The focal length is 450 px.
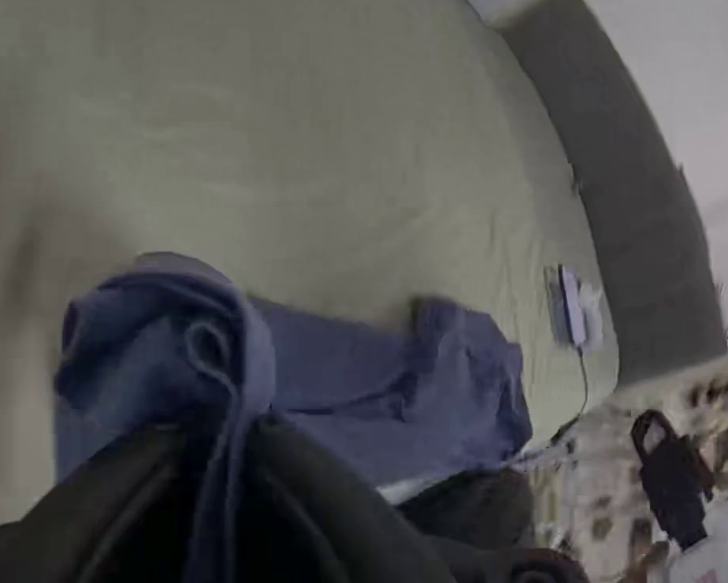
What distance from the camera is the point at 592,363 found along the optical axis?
907 millimetres

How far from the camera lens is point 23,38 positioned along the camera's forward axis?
21.1 centimetres

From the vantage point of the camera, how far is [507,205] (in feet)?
2.515

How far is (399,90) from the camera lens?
0.594 metres

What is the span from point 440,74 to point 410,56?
95 mm

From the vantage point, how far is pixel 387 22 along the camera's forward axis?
65.3 centimetres

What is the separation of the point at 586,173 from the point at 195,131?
1038mm

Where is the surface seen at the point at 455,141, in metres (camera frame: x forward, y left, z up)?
(0.677, -0.151, 0.225)

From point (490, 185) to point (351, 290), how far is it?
0.433m

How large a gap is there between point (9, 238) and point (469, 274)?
52.2cm

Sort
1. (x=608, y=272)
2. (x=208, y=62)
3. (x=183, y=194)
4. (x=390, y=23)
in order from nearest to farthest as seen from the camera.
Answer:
(x=183, y=194)
(x=208, y=62)
(x=390, y=23)
(x=608, y=272)

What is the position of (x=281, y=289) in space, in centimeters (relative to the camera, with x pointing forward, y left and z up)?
(34.5, 6.3, 0.1)

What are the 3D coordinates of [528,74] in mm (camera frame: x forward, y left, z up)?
(1179, -519, 592)

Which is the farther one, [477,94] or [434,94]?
[477,94]

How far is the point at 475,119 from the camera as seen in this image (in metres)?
0.782

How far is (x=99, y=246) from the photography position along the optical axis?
0.784 ft

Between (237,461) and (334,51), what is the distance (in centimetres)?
52.6

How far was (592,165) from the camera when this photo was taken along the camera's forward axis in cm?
104.8

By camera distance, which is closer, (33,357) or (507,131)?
(33,357)

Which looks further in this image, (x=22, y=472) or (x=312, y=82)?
(x=312, y=82)

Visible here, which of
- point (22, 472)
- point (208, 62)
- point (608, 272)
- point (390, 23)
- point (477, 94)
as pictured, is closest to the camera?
point (22, 472)

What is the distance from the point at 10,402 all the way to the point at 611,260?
114.2 centimetres

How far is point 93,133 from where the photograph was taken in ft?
0.809
